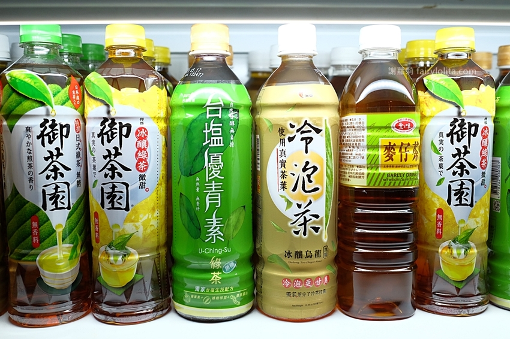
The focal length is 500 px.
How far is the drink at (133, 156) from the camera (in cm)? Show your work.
Opposite edges: (126, 24), (129, 323)
Actual size ≈ 23.9 cm
Apparent size = √((129 - 126)² + (323 - 24)²) = 299 px
Depth = focal length × actual size / apparent size = 500 × 23.9 / 299 = 40.0 cm
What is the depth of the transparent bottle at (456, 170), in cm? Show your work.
Opposite edges: (456, 26), (456, 315)
Actual size ≈ 24.0 cm
Apparent size = 315 - 26 = 289 px
Depth = focal length × actual size / apparent size = 500 × 24.0 / 289 = 41.5 cm
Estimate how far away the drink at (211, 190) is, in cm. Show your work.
Opposite edges: (209, 24), (213, 321)
Actual size ≈ 24.2 cm
Apparent size = √((213 - 209)² + (321 - 24)²) = 297 px
Depth = focal length × actual size / apparent size = 500 × 24.2 / 297 = 40.7 cm
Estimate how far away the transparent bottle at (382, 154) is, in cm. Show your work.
Opposite edges: (380, 24), (375, 320)
Actual size ≈ 24.1 cm
Apparent size = √((380 - 375)² + (320 - 24)²) = 296 px
Depth = focal length × actual size / apparent size = 500 × 24.1 / 296 = 40.7 cm
